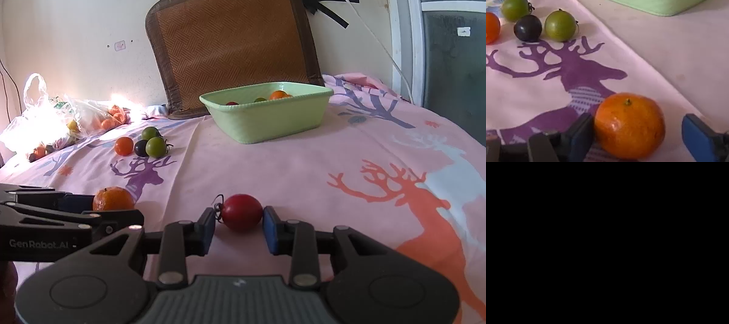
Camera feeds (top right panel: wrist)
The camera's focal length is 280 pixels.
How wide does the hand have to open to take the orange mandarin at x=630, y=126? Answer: 0.037 metres
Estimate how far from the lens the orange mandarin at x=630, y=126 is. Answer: About 0.133 metres.
